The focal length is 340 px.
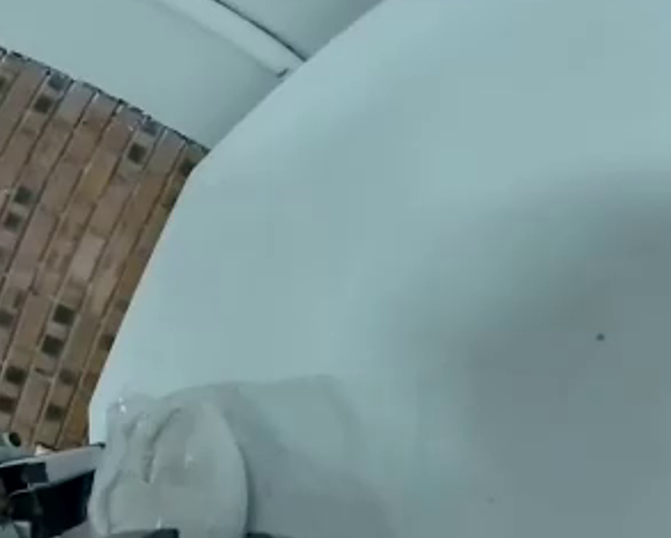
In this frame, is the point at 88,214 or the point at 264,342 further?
the point at 88,214

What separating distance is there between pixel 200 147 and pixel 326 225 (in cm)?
74.9

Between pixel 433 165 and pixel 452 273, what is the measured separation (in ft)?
0.186

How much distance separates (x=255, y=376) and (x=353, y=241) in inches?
3.35

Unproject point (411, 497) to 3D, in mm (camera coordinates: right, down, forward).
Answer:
(25, 62, 87)

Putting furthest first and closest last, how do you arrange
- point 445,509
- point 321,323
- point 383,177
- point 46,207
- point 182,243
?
point 46,207 → point 182,243 → point 383,177 → point 321,323 → point 445,509

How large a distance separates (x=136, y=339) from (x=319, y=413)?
44.4cm

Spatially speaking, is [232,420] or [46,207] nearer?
[232,420]

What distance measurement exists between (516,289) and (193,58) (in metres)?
0.627

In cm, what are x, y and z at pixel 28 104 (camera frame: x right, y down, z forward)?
(-62.2, -42.1, 57.1)

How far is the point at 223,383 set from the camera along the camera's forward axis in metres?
0.195

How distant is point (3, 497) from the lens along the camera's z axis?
0.167 m

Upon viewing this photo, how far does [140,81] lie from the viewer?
0.620m

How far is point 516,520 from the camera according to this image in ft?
0.222

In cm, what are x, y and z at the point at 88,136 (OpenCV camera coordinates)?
(-51.8, -33.4, 65.5)

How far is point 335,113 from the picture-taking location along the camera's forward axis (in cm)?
26.6

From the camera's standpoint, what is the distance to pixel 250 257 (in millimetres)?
256

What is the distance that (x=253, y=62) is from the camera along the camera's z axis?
1.705 feet

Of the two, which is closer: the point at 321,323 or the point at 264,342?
the point at 321,323

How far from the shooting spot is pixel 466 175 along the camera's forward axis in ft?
0.465

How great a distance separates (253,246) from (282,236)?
4.4cm

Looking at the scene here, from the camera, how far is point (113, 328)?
67.2cm

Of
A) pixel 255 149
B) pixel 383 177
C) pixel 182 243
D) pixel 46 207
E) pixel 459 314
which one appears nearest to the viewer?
pixel 459 314
